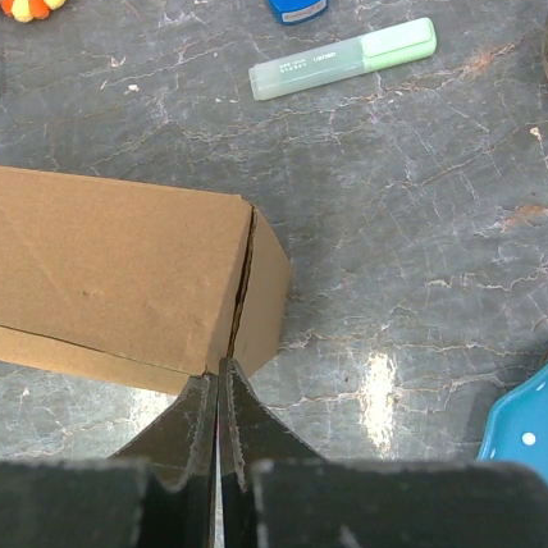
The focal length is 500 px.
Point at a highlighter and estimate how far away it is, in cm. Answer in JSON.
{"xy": [402, 42], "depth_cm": 30.7}
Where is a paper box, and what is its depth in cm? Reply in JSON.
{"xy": [132, 284], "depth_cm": 14.9}
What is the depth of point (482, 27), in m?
0.31
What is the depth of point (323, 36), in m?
0.33
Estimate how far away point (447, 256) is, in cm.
31.1
